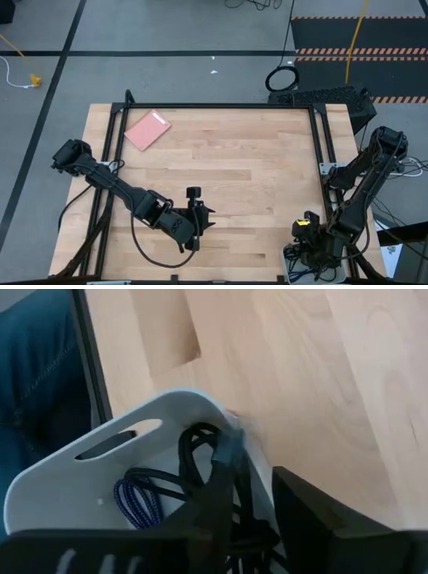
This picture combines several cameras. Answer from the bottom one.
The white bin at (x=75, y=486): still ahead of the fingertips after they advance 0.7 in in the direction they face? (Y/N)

Y.

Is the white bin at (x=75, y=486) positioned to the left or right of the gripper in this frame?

Left, judging by the image.

